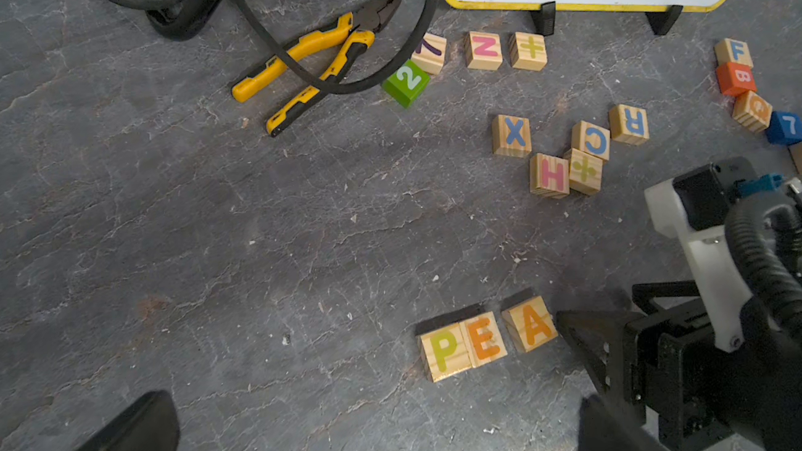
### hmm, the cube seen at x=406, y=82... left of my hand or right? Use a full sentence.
To center on the cube seen at x=406, y=82, the arm must translate right.

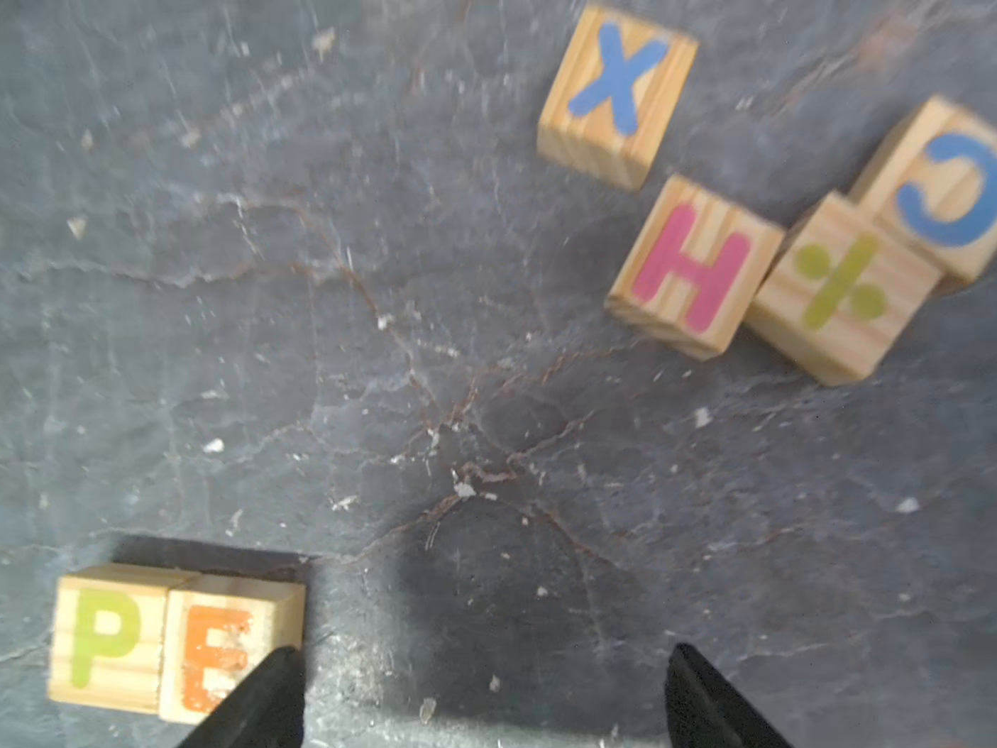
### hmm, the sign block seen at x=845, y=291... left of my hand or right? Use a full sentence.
To center on the sign block seen at x=845, y=291, the arm must translate right.

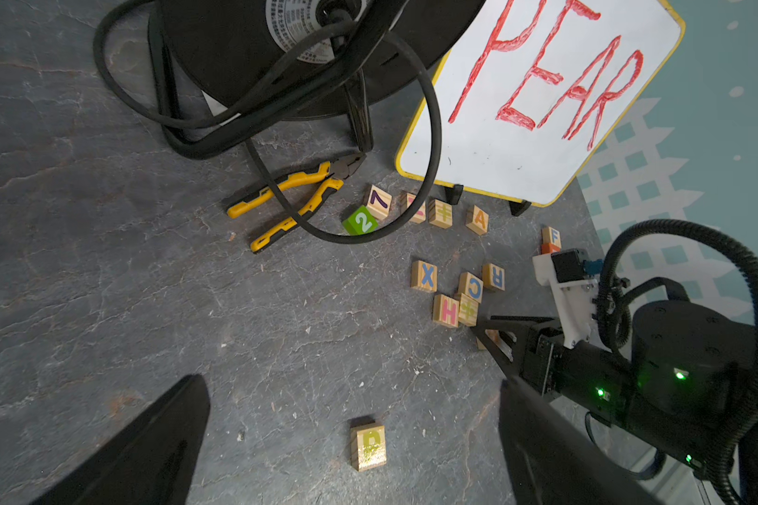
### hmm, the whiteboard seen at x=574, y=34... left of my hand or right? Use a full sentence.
To center on the whiteboard seen at x=574, y=34, the arm must translate right.

